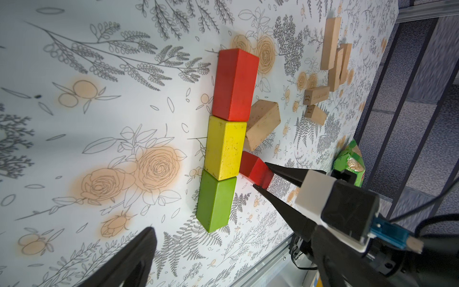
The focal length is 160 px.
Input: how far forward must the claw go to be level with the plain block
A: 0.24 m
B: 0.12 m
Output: B
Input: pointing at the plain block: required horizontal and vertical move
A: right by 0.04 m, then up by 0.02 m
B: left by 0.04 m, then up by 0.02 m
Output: A
